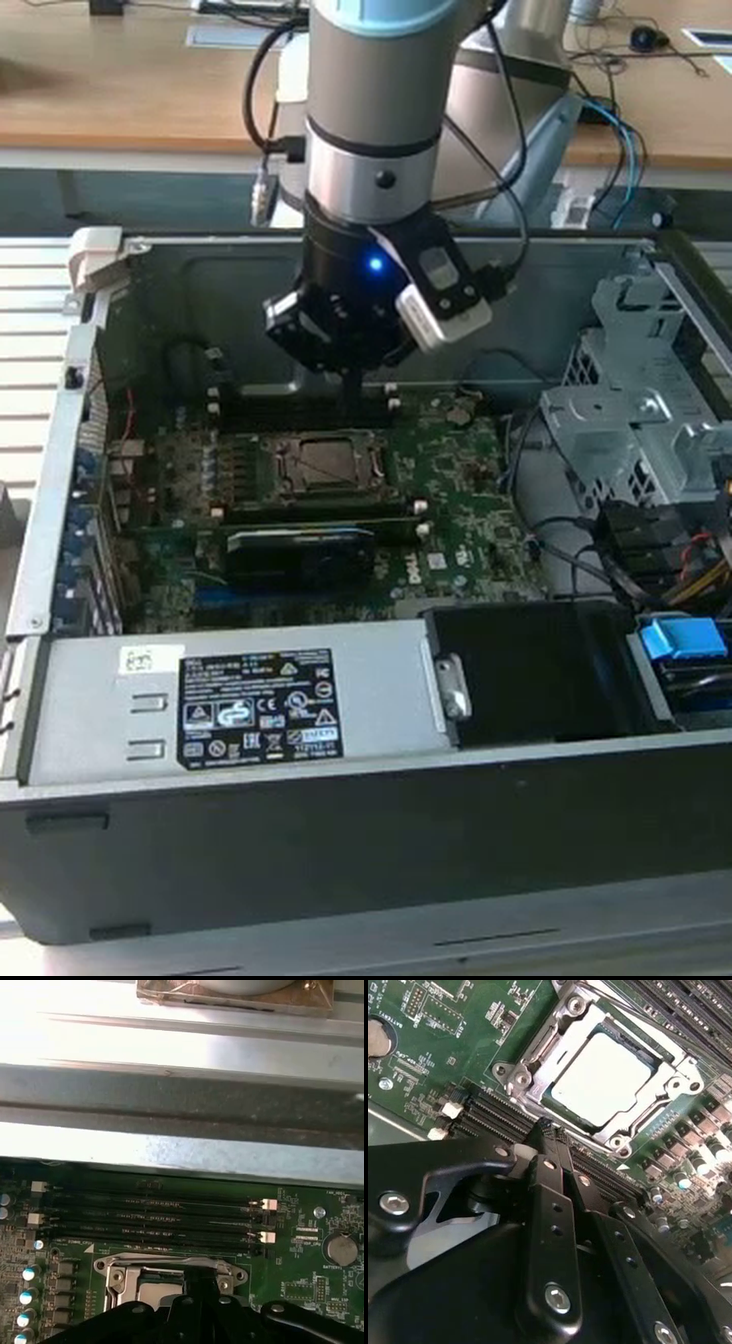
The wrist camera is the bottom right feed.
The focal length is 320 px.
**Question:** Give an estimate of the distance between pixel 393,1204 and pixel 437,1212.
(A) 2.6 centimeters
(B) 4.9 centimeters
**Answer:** (A)

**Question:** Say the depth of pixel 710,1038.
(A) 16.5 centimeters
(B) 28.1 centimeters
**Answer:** (A)

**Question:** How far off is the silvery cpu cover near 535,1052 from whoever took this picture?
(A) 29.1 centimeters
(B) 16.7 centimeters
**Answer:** (B)

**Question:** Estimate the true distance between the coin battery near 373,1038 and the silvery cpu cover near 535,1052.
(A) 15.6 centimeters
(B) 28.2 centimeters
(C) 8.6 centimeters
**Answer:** (C)

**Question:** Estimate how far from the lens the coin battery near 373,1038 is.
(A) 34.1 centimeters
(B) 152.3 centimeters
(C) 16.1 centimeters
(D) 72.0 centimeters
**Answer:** (C)

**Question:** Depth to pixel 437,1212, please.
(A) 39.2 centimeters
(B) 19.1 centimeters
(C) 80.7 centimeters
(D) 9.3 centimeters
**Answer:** (D)

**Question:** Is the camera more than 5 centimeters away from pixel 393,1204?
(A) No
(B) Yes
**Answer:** (B)

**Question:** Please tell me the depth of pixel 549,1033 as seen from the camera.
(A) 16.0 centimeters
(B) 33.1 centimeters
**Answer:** (A)

